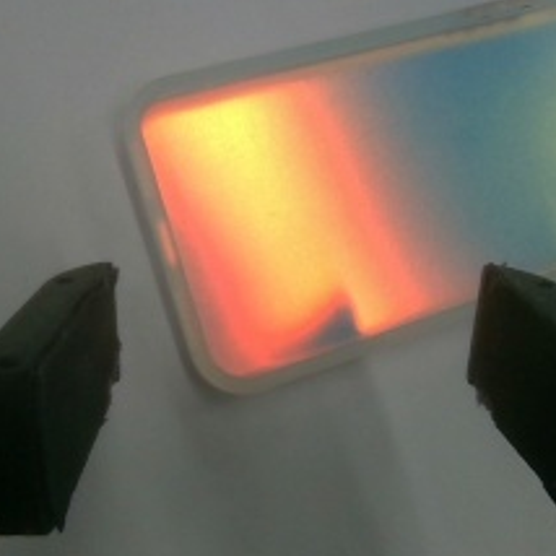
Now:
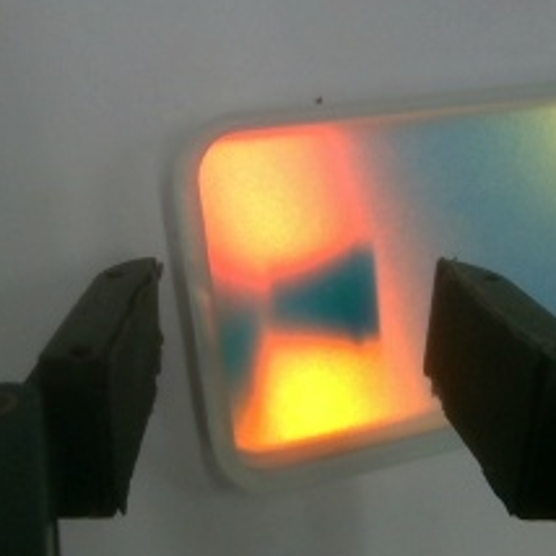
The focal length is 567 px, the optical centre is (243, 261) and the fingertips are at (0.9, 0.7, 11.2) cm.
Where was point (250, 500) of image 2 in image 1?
[241, 401]
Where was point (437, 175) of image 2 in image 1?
[357, 112]
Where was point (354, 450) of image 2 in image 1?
[350, 345]
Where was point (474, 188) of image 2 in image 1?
[392, 118]
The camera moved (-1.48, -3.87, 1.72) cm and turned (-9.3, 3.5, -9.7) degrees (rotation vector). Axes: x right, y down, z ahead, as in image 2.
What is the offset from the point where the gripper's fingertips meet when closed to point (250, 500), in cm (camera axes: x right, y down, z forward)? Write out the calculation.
In image 1: (241, 401)
Lens distortion: small
With the camera's turn undone = (241, 401) rotated by (9.3, -3.5, 9.7) degrees = (192, 302)
Disparity in y = 302 - 500 = -198 px
Pixels from centre = 302 - 261 = 41 px
Depth = (focal length * move down - pixels from centre * move ahead) / disparity = (567 * (-3.87) - 41 * 1.72) / (-198) = (-2194.29 - 70.52) / (-198) = -2264.81 / (-198) = 11.4 cm
Right of the camera = (x - centre x) * depth / focal length = (250 - 243) * 11.4 / 567 = 0.1 cm
Down from the camera = (y - centre y) * depth / focal length = (500 - 261) * 11.4 / 567 = 4.8 cm
From the fingertips = (right, down, depth) - fingertips = (0.1, 4.8, 11.4) - (0.9, 0.7, 11.2) = (-0.8, 4.1, 0.2) cm
Would the fingertips close on that exact spot? no
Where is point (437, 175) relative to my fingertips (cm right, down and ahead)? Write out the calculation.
In image 1: (357, 112)
Lens distortion: small
With the camera's turn undone = (357, 112) rotated by (9.3, -3.5, 9.7) degrees = (359, 31)
Disparity in y = 31 - 175 = -144 px
Pixels from centre = 31 - 261 = -230 px
Depth = (focal length * move down - pixels from centre * move ahead) / disparity = (567 * (-3.87) - (-230) * 1.72) / (-144) = (-2194.29 - (-395.6)) / (-144) = -1798.69 / (-144) = 12.5 cm
Right of the camera = (x - centre x) * depth / focal length = (437 - 243) * 12.5 / 567 = 4.3 cm
Down from the camera = (y - centre y) * depth / focal length = (175 - 261) * 12.5 / 567 = -1.9 cm
From the fingertips = (right, down, depth) - fingertips = (4.3, -1.9, 12.5) - (0.9, 0.7, 11.2) = (3.4, -2.6, 1.3) cm
Would the fingertips close on that exact spot? no
